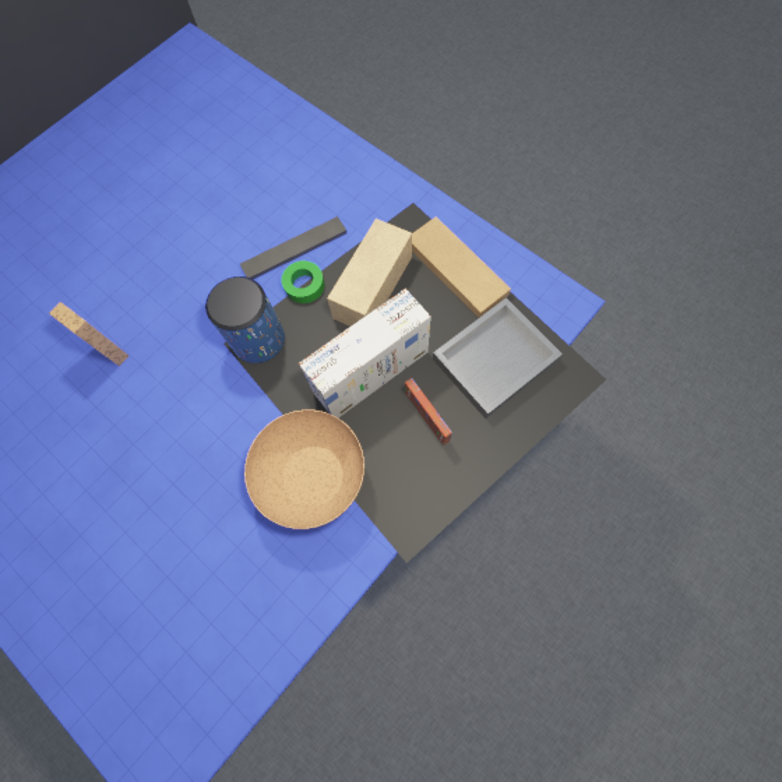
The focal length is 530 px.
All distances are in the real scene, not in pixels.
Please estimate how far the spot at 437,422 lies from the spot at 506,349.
15.3 cm
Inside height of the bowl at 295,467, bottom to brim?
5.7 cm
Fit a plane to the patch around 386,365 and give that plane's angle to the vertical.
0 deg
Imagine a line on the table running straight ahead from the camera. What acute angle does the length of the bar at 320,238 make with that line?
65 deg
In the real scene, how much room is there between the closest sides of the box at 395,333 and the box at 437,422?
2.8 cm
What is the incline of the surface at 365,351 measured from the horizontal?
1 deg
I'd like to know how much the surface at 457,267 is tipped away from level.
0 deg
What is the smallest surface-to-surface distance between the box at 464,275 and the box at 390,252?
0.7 cm
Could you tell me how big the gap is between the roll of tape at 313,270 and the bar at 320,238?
1.8 cm
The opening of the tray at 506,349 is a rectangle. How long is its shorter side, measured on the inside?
9.2 cm
